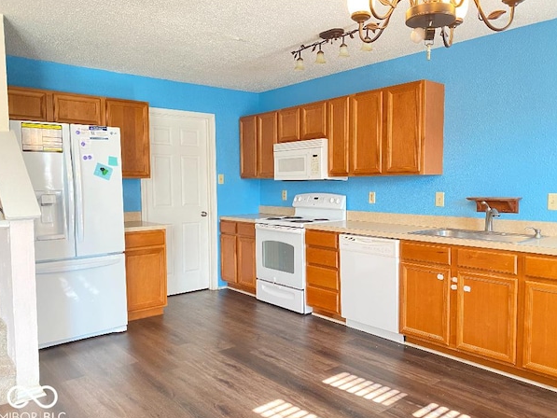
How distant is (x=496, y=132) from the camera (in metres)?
3.43

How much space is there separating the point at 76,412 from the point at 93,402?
12 cm

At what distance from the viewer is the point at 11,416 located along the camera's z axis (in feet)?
8.11

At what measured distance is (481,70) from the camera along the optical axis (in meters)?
3.50

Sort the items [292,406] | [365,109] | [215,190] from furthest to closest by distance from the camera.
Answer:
[215,190], [365,109], [292,406]

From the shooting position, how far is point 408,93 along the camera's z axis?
11.9 ft

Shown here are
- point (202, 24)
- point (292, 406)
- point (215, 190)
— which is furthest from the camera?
point (215, 190)

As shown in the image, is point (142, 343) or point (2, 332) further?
point (142, 343)

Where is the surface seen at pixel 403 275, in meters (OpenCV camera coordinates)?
(0.96, 0.51, 3.40)

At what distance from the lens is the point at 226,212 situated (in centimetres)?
548

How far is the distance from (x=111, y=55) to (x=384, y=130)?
2483 mm

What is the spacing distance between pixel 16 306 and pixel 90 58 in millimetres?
2378

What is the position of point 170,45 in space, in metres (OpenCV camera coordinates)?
(-0.89, -1.34, 3.67)

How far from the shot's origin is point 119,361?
319 cm

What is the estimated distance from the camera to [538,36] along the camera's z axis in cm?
318

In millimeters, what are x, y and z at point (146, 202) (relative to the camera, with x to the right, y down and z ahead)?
(-1421, -75, 4803)

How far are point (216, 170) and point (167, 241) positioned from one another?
103 centimetres

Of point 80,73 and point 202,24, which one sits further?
point 80,73

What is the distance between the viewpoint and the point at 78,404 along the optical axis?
2575mm

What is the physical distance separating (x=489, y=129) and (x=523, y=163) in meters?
0.39

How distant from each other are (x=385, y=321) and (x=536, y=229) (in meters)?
1.29

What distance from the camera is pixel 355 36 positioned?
3.47 meters

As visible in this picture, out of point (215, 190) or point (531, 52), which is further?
point (215, 190)
